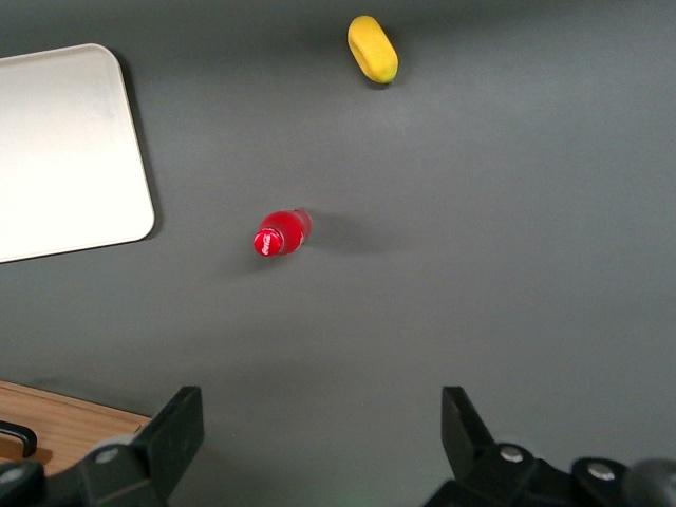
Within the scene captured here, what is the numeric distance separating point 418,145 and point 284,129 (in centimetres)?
18.8

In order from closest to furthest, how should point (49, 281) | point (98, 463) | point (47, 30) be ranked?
point (98, 463), point (47, 30), point (49, 281)

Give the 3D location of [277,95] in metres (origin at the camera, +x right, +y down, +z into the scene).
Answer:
(-0.090, -0.217, 0.556)

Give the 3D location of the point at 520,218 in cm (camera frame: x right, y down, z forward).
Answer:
(25.7, -5.2, 58.7)

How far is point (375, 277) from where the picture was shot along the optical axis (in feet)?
1.97

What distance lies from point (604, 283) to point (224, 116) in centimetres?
60.5

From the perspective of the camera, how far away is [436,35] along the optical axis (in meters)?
0.54

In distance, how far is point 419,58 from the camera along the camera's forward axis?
1.801 feet

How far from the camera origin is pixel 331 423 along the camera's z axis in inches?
25.13

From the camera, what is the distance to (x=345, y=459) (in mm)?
649

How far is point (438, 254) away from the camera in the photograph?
0.59 metres

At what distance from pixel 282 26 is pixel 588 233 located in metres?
0.52

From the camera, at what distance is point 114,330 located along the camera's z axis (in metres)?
0.61

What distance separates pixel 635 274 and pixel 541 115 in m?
0.28

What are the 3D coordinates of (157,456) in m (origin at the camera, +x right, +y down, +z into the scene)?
(-0.050, 0.055, 0.109)

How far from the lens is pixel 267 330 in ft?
2.01

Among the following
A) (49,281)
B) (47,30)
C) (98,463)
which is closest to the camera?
(98,463)

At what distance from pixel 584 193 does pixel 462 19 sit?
0.980ft

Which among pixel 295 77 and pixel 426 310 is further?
pixel 426 310

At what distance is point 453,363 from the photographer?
62.4 cm

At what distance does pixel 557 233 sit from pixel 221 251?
0.49 metres

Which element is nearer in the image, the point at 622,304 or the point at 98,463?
the point at 98,463
